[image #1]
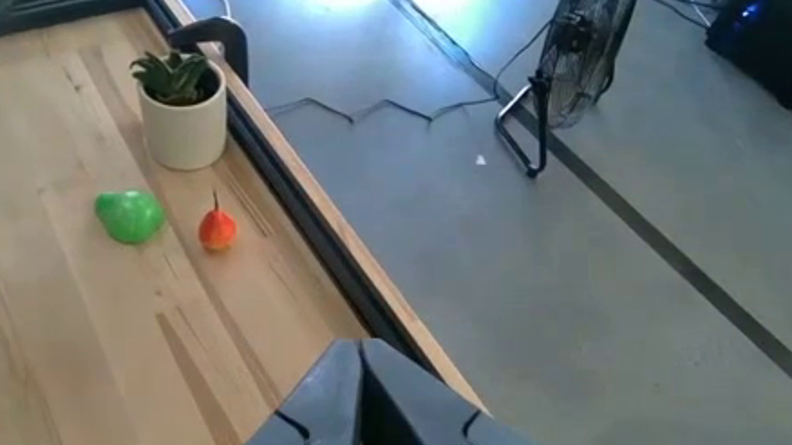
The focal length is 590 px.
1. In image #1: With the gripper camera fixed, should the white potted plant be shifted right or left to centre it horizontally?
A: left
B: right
B
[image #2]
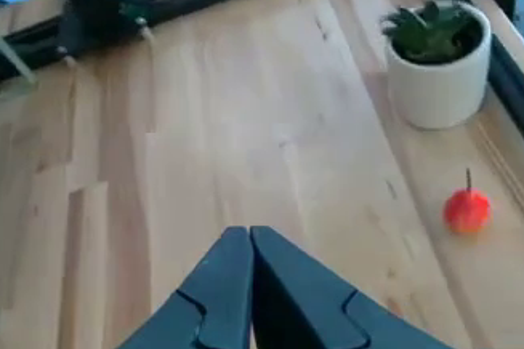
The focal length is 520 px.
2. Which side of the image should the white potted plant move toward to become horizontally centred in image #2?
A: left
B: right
A
